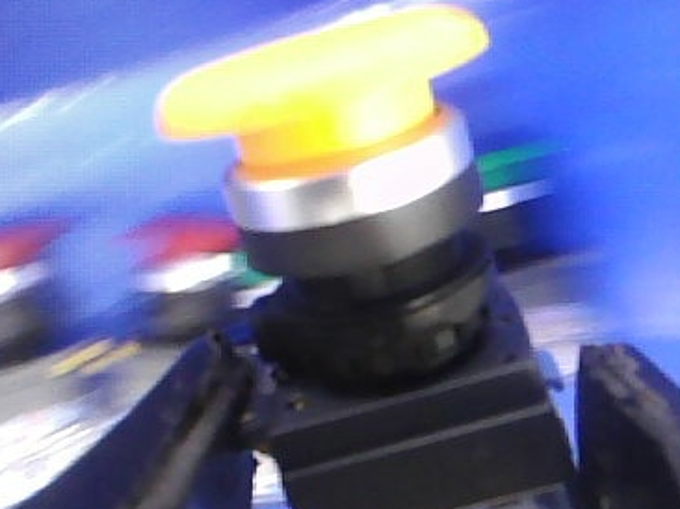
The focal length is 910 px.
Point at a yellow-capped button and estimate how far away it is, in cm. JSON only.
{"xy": [311, 101], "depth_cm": 9.5}
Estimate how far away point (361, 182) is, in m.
0.097
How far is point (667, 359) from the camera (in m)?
0.263
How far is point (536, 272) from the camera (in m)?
0.291
